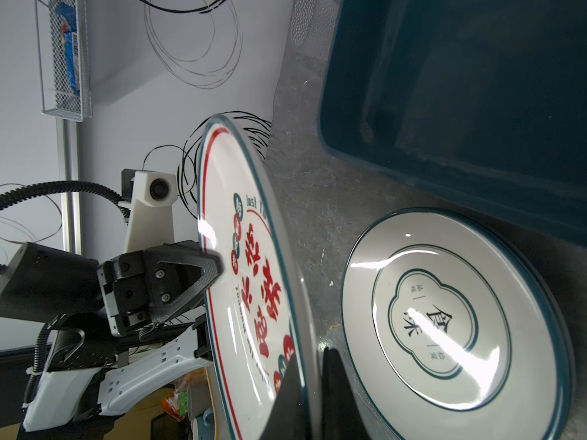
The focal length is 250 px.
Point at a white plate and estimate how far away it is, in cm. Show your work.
Pixel: (457, 338)
Opposite edges: (343, 326), (564, 326)
Size in pixels = 564 - 343 = 221 px
Physical size ≈ 20.2 cm
Depth = focal length · physical size / size in pixels = 250 · 20.2 / 221 = 22.9 cm
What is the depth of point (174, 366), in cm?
42.1
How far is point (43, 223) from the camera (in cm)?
53.8
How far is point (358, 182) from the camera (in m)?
0.344
